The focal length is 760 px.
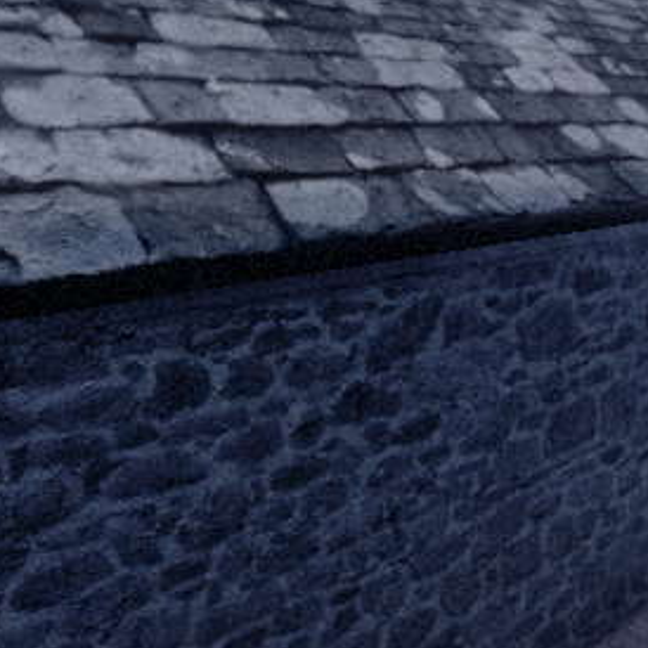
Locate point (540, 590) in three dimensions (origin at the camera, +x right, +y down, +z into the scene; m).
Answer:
(1.30, 1.58, 4.40)

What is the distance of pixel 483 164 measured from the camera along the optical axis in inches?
151

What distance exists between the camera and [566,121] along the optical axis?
14.8 ft

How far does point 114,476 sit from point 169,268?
0.79m

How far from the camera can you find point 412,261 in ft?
11.8

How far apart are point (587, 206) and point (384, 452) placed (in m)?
1.71

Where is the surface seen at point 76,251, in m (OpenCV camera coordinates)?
(-0.75, -0.24, 2.61)

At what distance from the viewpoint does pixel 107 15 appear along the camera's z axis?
3.54 meters

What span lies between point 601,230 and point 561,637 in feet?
8.29

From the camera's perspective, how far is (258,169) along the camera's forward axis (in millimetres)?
3203

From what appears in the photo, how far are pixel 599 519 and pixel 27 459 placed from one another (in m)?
3.38

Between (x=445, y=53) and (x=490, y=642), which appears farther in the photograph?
(x=445, y=53)

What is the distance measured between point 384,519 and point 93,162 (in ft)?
6.62

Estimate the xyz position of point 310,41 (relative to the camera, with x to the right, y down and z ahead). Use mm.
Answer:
(-43, -1498, 4023)

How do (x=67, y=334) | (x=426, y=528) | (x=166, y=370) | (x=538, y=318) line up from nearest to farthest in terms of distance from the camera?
1. (x=67, y=334)
2. (x=166, y=370)
3. (x=426, y=528)
4. (x=538, y=318)

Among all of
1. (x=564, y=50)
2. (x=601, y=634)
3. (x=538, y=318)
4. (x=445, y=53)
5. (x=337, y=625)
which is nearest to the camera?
(x=337, y=625)

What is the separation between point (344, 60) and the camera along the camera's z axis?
402cm

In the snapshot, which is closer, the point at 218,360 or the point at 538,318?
the point at 218,360

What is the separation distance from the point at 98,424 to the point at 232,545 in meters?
0.77

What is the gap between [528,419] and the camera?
415 cm

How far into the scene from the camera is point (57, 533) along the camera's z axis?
9.45ft

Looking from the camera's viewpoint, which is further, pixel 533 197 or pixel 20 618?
pixel 533 197

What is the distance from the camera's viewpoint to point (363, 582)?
12.0ft
